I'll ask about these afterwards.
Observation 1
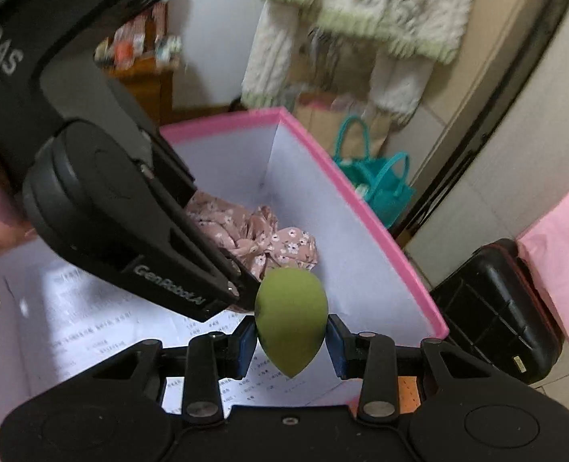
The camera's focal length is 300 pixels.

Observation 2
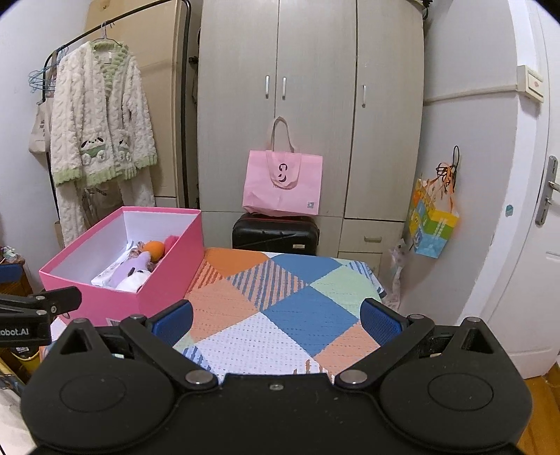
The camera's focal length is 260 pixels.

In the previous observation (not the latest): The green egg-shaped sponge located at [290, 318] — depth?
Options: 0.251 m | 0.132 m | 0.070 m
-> 0.132 m
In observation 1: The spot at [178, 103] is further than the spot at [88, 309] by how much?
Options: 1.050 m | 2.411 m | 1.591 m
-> 1.050 m
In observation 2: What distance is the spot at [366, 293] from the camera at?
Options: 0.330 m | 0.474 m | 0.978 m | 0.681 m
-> 0.474 m
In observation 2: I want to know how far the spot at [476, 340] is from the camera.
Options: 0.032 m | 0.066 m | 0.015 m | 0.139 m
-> 0.066 m
